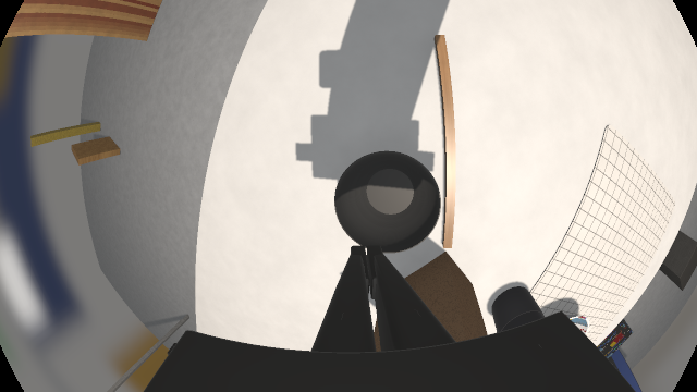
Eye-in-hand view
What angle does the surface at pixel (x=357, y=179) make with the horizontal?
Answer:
Approx. 56 degrees
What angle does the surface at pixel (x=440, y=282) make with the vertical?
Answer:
Approx. 0 degrees
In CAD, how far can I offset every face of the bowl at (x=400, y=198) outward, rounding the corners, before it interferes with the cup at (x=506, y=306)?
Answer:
Approx. 6.4 inches
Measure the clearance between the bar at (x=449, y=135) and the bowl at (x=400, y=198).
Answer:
Approx. 1.0 inches
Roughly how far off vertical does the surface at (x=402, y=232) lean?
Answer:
Approx. 29 degrees
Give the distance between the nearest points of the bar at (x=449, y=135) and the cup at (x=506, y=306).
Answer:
Approx. 4.5 inches
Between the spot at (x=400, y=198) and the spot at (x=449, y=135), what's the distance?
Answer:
Approx. 3.3 inches
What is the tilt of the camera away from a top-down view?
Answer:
Approx. 22 degrees
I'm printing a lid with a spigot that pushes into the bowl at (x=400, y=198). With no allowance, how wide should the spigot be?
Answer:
Approx. 3.7 inches
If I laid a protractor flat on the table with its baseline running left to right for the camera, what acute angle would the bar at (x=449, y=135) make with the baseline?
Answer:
Approx. 84 degrees
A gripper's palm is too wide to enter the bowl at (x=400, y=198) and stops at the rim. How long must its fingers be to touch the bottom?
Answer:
Approx. 1.7 inches
